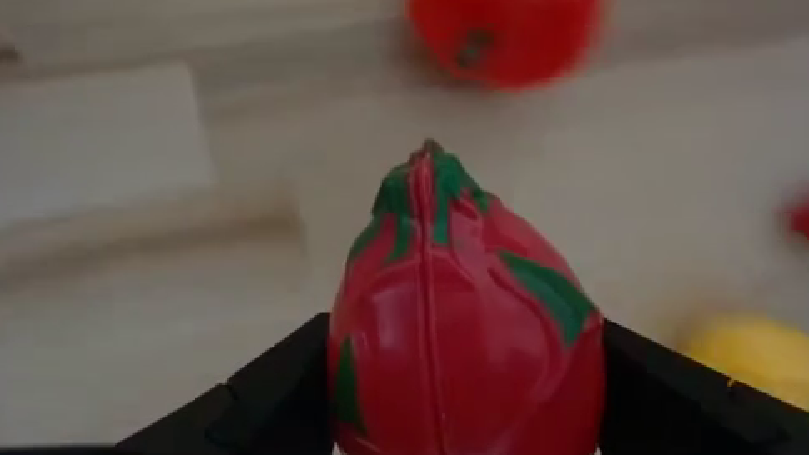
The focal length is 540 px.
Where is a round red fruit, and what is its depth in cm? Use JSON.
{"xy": [507, 5], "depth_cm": 14.4}
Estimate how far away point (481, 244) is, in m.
0.082
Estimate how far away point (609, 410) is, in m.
0.089
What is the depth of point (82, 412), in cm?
18.9
